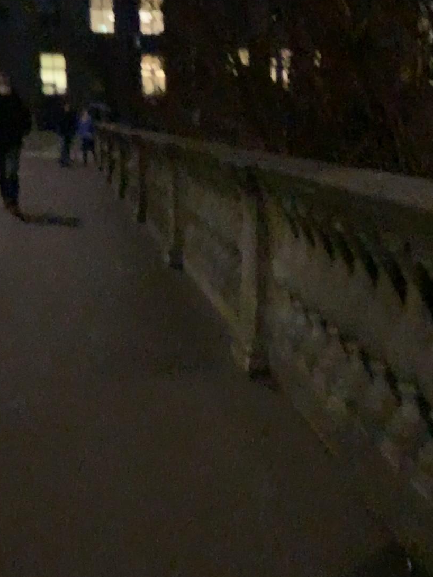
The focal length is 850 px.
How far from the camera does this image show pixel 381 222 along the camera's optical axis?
256 centimetres

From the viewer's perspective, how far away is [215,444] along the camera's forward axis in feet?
11.4

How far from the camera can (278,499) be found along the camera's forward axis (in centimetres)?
296

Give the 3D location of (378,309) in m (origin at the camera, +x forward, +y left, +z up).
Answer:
(2.95, -0.56, -0.07)

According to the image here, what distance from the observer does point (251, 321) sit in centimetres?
448

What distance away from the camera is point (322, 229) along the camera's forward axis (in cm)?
341

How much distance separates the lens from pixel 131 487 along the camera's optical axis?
122 inches

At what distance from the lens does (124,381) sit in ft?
14.1

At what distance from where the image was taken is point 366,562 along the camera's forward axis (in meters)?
2.48

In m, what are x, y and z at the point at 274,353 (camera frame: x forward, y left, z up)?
(4.14, -0.28, -0.31)

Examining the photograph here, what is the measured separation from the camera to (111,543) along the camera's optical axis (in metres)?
2.71
